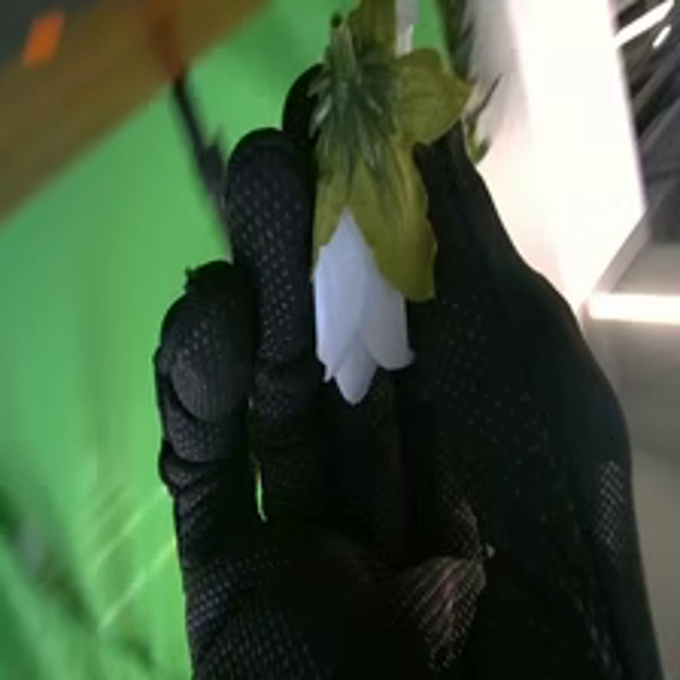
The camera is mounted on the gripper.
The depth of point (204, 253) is 105.7 cm.
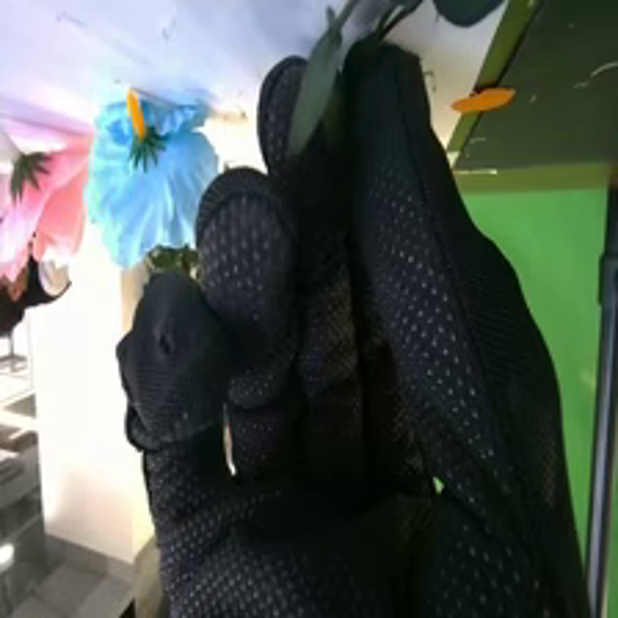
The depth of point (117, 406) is 280.7 cm.
